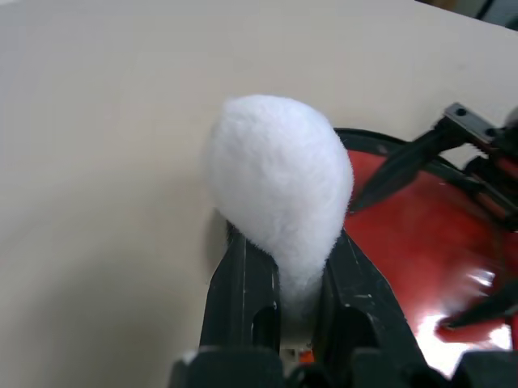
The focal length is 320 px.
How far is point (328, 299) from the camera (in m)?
0.06
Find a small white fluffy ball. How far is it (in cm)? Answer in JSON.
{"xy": [279, 182], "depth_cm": 6.4}
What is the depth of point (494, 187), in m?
0.20
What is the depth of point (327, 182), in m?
0.07
